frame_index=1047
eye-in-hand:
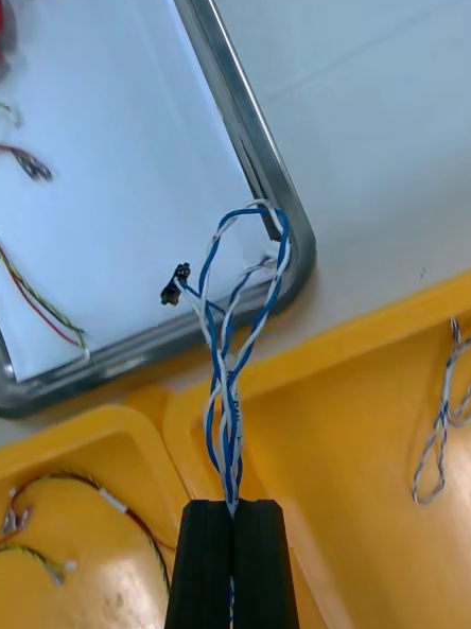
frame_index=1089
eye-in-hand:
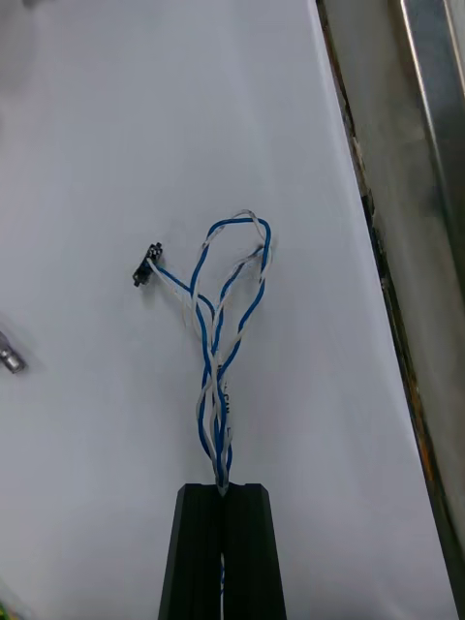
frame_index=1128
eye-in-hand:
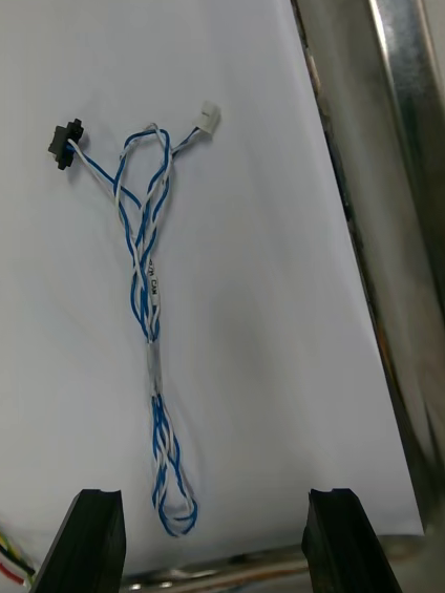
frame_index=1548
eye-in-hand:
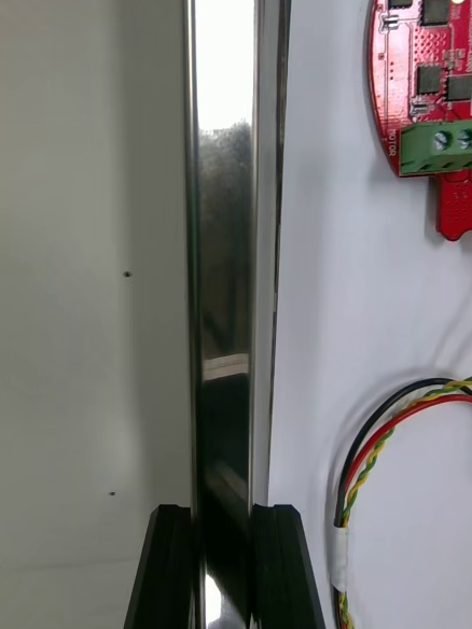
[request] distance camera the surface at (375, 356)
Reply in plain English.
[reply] That's 13.0 centimeters.
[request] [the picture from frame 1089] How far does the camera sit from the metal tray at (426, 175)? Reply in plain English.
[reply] Somewhere near 10.0 centimeters.
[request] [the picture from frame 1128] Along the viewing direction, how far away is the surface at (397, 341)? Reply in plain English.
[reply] I'd say 13.0 centimeters.
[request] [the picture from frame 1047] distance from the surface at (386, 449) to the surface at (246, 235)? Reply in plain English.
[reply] It's about 16.6 centimeters.
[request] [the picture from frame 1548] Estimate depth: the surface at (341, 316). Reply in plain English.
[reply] 12.5 centimeters.
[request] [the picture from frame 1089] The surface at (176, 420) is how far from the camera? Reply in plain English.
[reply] It's roughly 13.5 centimeters from the lens.
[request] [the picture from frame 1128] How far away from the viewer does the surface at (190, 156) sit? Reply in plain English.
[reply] Estimated at 12.8 centimeters.
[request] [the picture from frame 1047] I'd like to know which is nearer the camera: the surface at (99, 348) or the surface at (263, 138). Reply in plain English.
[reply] the surface at (263, 138)
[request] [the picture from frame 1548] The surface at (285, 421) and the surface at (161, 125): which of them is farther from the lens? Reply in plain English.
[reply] That's the surface at (285, 421).
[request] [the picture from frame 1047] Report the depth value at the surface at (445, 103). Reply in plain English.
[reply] Its depth is about 24.7 centimeters.
